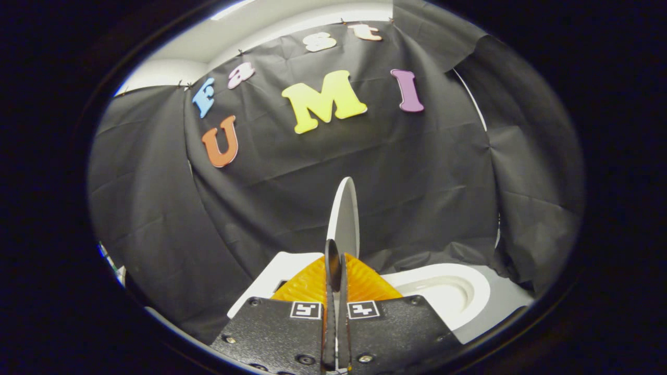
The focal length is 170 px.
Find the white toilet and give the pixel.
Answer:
(469, 291)

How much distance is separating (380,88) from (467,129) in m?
0.564

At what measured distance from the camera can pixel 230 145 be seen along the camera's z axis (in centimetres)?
84.1

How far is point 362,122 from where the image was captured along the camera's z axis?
0.796 m

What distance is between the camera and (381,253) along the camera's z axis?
104.7 centimetres

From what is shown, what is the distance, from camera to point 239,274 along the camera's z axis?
993 mm

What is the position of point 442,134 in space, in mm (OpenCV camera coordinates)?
(595, -365, 771)

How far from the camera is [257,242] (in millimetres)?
1063

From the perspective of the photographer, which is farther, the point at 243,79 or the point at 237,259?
the point at 237,259

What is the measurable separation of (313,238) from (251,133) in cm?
84.3

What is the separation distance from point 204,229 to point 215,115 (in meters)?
0.904

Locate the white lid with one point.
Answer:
(345, 219)

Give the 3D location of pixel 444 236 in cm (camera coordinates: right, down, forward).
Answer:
(71.6, 36.3, 92.9)

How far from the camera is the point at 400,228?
98.4 centimetres

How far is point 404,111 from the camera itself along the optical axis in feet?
2.498

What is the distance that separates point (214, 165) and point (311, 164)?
0.678m

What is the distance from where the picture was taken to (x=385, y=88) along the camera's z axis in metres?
0.717

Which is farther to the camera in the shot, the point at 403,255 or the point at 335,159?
the point at 403,255
